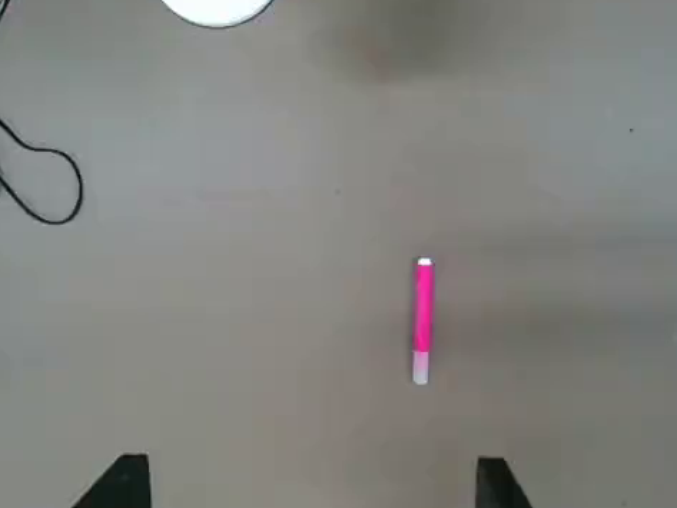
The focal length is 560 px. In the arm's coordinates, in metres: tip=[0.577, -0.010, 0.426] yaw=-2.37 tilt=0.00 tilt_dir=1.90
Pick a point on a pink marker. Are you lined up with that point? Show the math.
Pink marker: at (422, 321)
Spot straight below the gripper: (346, 280)
Offset right in the image ~ 0.080 m
Offset up in the image ~ -0.043 m
Image right, in the arm's axes = (cos(yaw), sin(yaw)) = (cos(-2.37), sin(-2.37)) = (-0.717, -0.697)
Image up, in the arm's axes = (-sin(yaw), cos(yaw)) = (0.697, -0.717)
Move = offset right * image right + offset up * image up = 0.080 * (-0.717, -0.697) + (-0.043) * (0.697, -0.717) = (-0.087, -0.025) m
Goal = tip + move = (0.577, -0.010) + (-0.087, -0.025) = (0.490, -0.035) m
Length of the move = sqrt((-0.087)**2 + (-0.025)**2) = 0.091 m
Lined up (within 0.02 m)? 0.091 >= 0.02, so no
